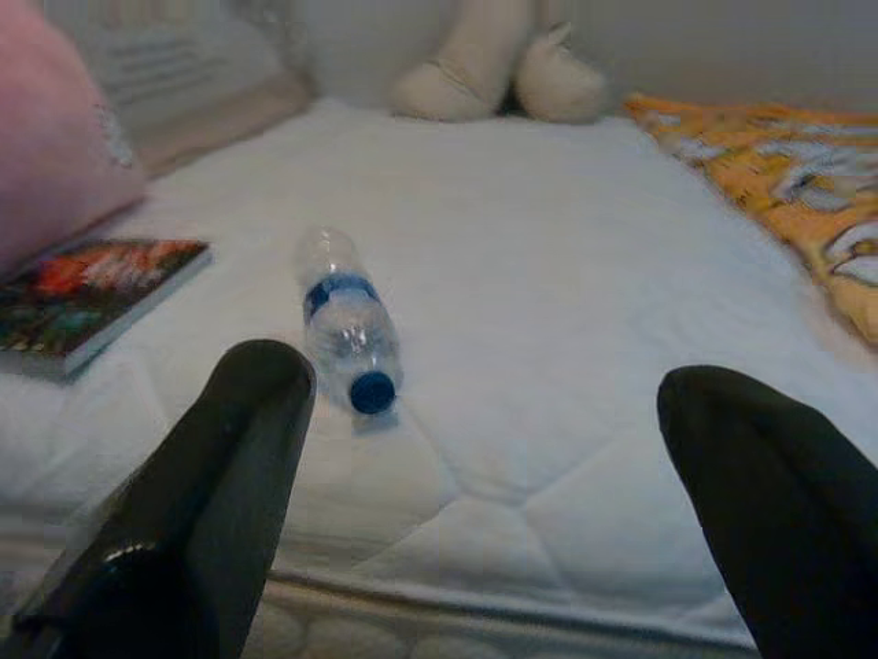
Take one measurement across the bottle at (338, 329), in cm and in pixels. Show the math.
Physical size ≈ 6.3 cm
Edges: (305, 343), (386, 310)
Size in pixels = sqrt((386 - 305)^2 + (343 - 310)^2) = 87 px
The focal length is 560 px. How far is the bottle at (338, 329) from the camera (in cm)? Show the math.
Depth = focal length * physical size / size in pixels = 560 * 6.3 / 87 = 40.6 cm
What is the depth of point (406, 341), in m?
0.44
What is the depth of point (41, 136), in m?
0.56
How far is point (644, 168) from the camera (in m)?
0.89
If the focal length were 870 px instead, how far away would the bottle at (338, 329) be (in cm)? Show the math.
Depth = focal length * physical size / size in pixels = 870 * 6.3 / 87 = 63.0 cm
